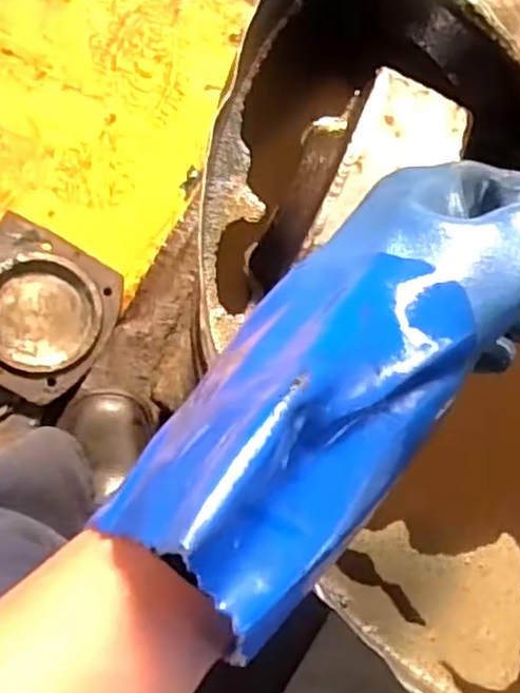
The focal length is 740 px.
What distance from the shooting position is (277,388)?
19.3cm

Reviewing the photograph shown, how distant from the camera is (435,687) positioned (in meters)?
0.426

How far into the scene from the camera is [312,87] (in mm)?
467

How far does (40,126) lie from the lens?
81.6 centimetres

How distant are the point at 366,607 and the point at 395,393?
255 mm

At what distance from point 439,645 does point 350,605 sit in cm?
5.7

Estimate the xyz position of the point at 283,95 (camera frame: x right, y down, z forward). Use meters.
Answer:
(0.015, -0.158, 0.462)

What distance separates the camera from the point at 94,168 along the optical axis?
0.813 metres

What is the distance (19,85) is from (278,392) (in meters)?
0.743

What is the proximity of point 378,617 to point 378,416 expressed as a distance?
10.01 inches

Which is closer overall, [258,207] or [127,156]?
[258,207]

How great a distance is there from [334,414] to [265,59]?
325 mm

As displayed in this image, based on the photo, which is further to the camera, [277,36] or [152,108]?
[152,108]

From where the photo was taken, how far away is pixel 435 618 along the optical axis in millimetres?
431

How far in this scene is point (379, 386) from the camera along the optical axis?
21.2 cm

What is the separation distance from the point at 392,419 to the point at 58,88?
0.722 meters

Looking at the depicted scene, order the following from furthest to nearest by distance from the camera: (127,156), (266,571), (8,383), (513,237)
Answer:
(127,156)
(8,383)
(513,237)
(266,571)

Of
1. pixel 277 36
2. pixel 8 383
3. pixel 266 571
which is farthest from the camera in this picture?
pixel 8 383

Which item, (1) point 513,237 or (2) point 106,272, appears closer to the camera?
(1) point 513,237

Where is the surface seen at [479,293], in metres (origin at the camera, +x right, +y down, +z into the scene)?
(0.069, -0.017, 0.230)

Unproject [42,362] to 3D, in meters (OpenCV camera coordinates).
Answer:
(-0.216, 0.015, 0.744)

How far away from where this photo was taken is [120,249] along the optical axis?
2.601 feet

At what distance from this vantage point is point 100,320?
0.768 m
